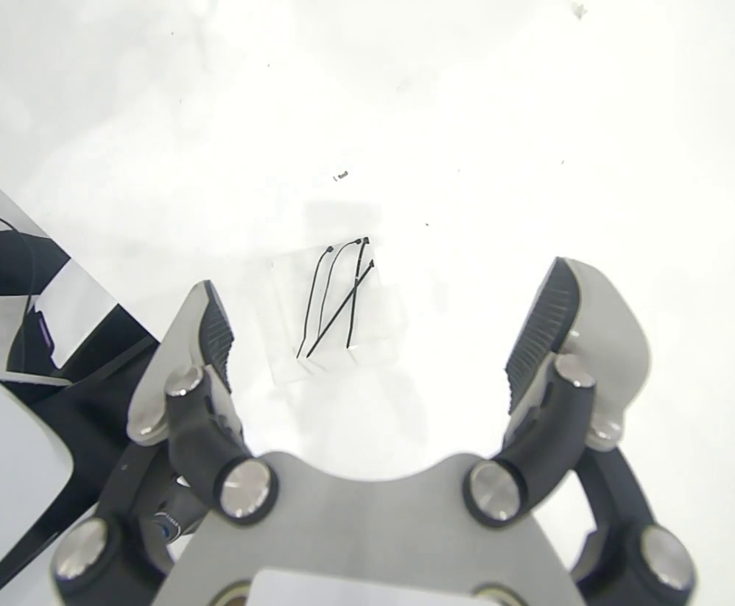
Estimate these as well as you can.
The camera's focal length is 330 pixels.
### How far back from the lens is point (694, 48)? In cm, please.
Somewhere near 20.2 centimetres.

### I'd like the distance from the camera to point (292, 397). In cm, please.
28.3 centimetres.

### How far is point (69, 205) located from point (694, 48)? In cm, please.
They're about 48.5 centimetres apart.

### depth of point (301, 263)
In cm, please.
About 25.8 centimetres from the camera.

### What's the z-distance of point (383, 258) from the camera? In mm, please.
253 millimetres, roughly.

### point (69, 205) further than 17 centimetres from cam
Yep.

